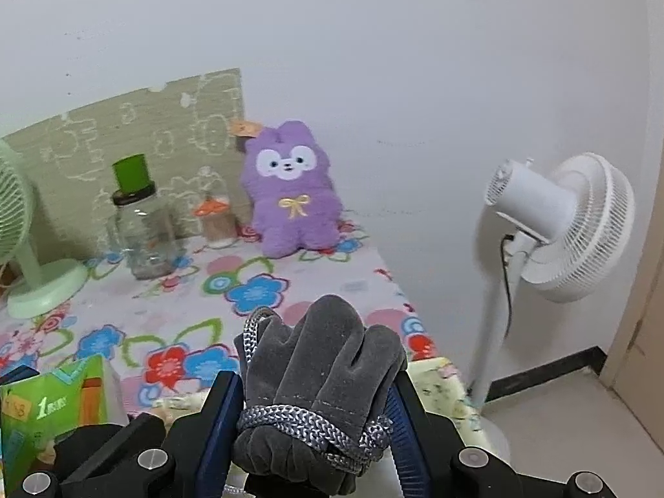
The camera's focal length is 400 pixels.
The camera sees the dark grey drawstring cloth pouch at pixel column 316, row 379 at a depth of 104 millimetres.
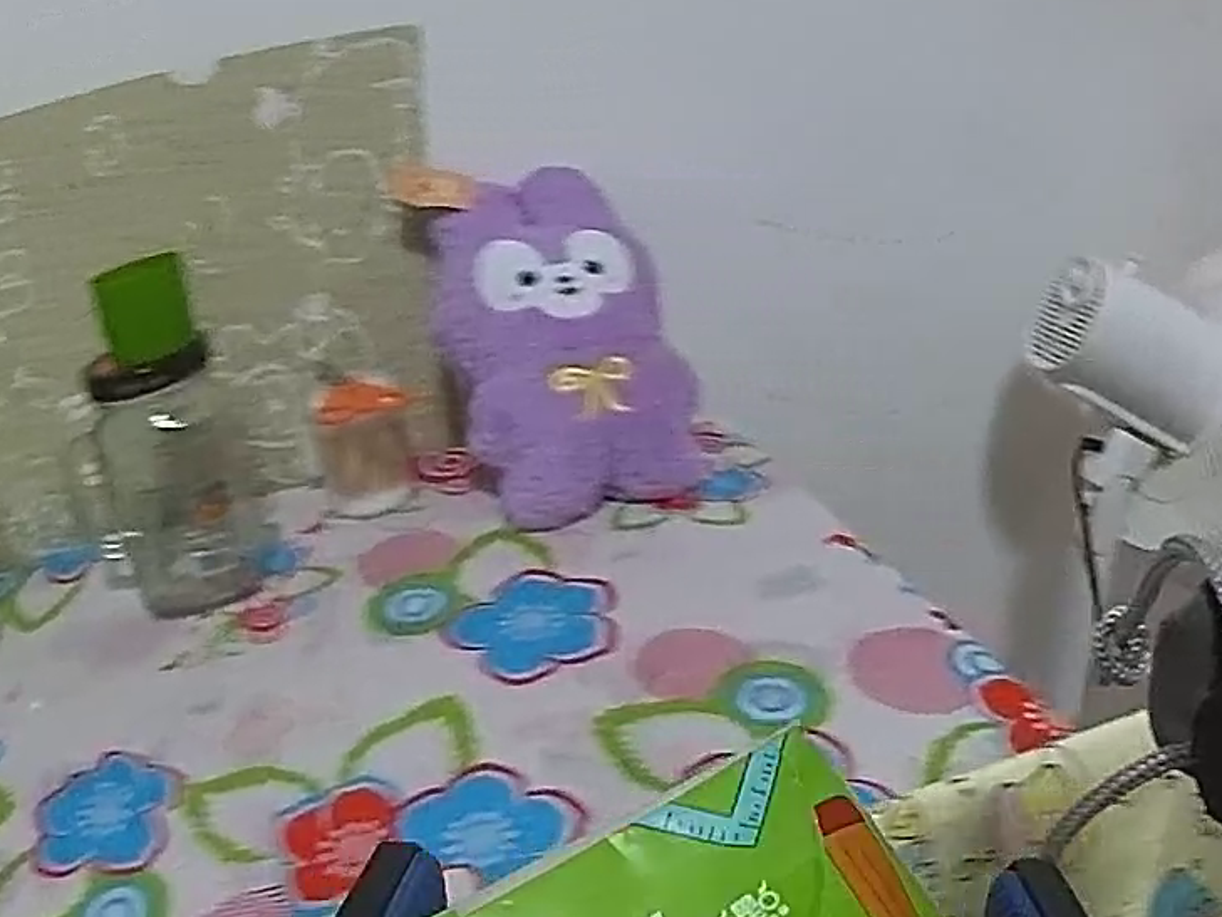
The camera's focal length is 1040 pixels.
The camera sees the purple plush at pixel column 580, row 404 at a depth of 554 millimetres.
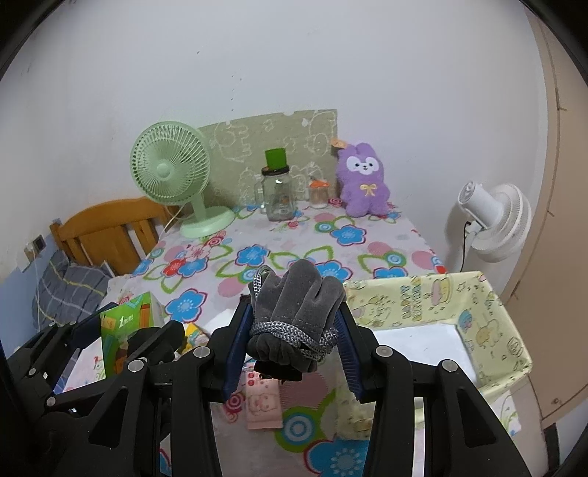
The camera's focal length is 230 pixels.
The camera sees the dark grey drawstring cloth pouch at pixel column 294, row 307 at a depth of 104 millimetres.
